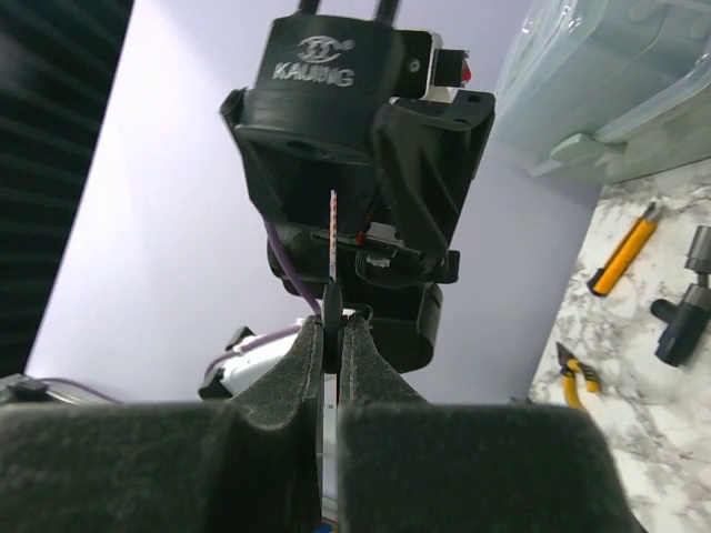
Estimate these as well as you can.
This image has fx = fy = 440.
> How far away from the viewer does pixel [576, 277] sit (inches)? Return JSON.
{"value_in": 27.4}
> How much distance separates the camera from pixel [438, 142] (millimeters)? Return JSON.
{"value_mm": 201}
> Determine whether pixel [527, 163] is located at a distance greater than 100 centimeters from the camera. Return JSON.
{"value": false}
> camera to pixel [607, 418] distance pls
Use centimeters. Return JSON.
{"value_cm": 48.5}
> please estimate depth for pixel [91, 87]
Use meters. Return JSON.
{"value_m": 2.365}
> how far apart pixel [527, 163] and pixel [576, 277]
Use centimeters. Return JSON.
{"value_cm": 19.8}
